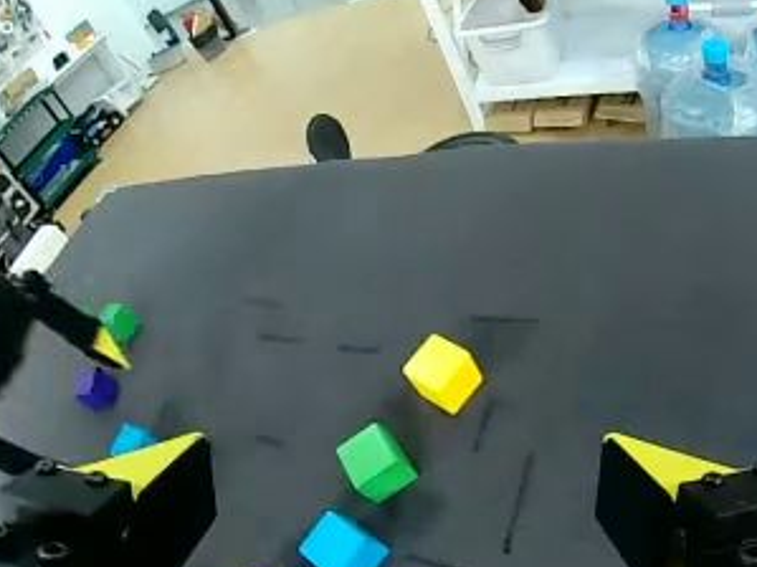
- the yellow cube at pixel (444,373) grasp width (cm): 4.0
- the small purple cube at pixel (94,386) distance from viewpoint (cm): 42.1
- the green cube at pixel (375,464) range from camera (cm): 27.4
